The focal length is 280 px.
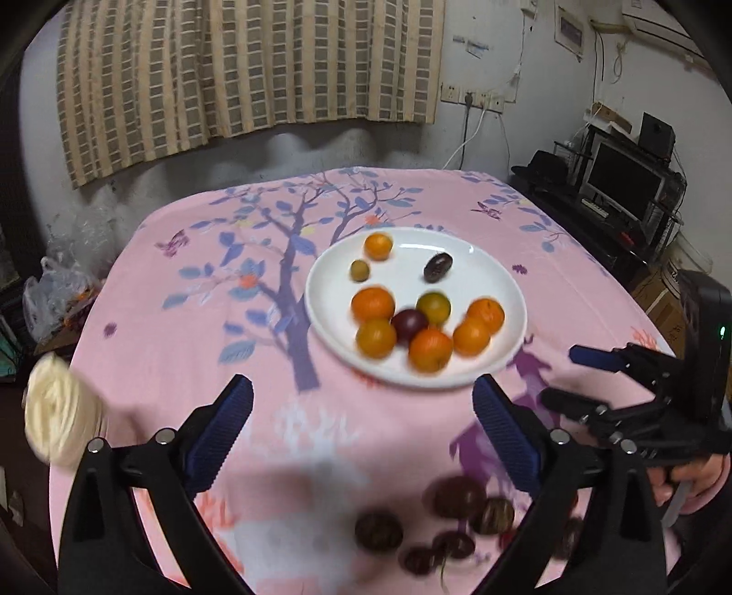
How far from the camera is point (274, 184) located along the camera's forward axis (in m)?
0.560

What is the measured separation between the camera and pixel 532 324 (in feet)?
1.015

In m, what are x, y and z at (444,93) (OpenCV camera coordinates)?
(0.333, -0.837, 0.869)

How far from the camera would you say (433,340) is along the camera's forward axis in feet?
0.775

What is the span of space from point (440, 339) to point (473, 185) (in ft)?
1.761

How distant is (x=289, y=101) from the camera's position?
74.9 centimetres

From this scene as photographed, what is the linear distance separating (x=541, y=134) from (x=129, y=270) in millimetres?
1671

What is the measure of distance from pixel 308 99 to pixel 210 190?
494 mm

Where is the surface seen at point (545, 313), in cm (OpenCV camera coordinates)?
(24.7, 1.7, 32.1)

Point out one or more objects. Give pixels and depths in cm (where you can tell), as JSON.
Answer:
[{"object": "dark brown fruit", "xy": [438, 268], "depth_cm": 33.7}, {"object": "cream-lidded jar", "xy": [55, 413]}, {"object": "pink tablecloth", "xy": [184, 320], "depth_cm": 29.3}, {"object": "small orange", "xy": [377, 245], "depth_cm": 36.4}, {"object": "small yellow-green fruit", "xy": [360, 270], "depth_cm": 34.1}, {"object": "white oval plate", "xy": [502, 292], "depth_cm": 32.6}]

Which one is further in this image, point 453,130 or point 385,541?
point 453,130

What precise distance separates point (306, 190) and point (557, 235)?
52.0 cm

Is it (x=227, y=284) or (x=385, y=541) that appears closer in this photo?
(x=385, y=541)

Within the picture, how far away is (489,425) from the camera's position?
93mm

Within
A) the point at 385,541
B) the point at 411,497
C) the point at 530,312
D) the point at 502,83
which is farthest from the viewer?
the point at 502,83

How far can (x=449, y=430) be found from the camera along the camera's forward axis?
0.221 metres

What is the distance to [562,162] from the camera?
90.8 centimetres

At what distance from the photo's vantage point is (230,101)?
59.9cm
